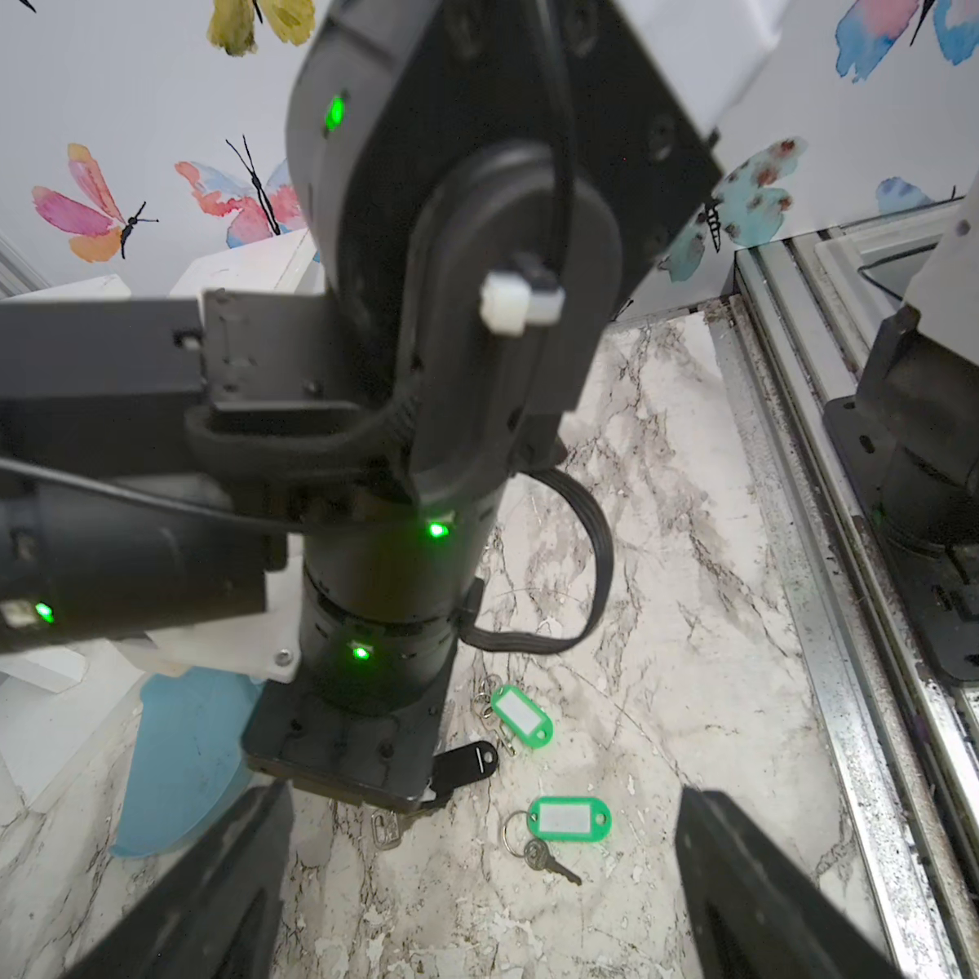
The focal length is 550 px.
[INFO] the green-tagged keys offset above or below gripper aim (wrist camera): Down 0.210 m
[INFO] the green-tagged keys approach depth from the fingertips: 0.143 m
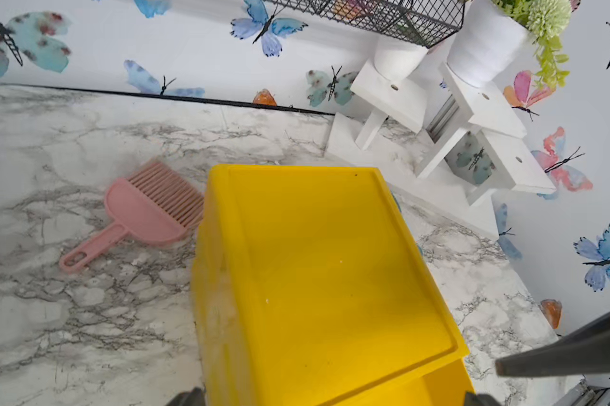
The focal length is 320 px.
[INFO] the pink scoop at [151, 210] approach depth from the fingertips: 0.347 m
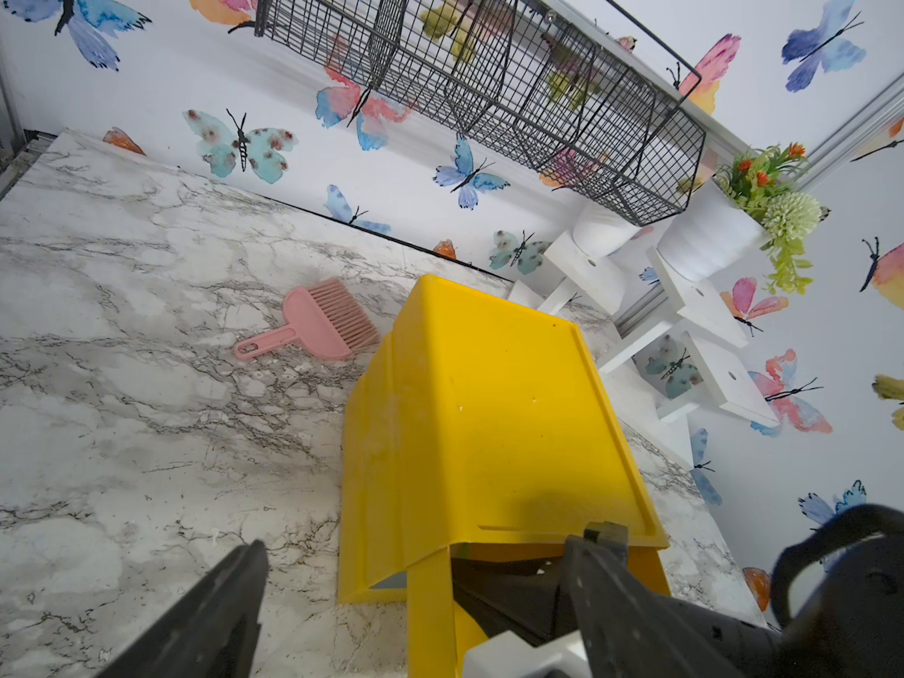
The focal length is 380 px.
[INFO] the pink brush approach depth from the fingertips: 0.405 m
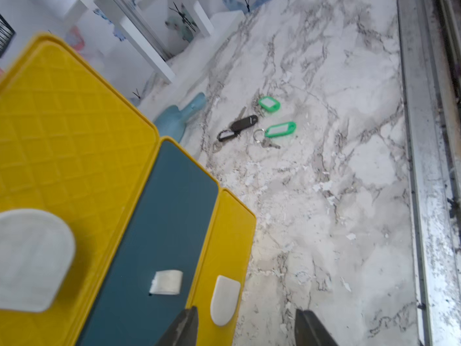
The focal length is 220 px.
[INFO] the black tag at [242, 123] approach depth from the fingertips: 0.299 m
